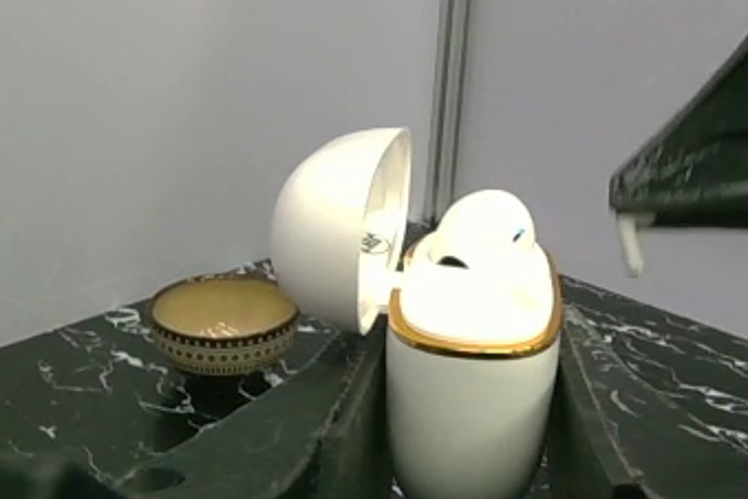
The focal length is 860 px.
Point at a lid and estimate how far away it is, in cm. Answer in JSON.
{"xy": [340, 206], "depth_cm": 11.5}
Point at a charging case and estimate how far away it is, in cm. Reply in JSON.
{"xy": [473, 330], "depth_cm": 10.6}
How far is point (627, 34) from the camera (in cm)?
89.3
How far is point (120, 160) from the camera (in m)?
0.721
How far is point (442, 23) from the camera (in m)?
1.003
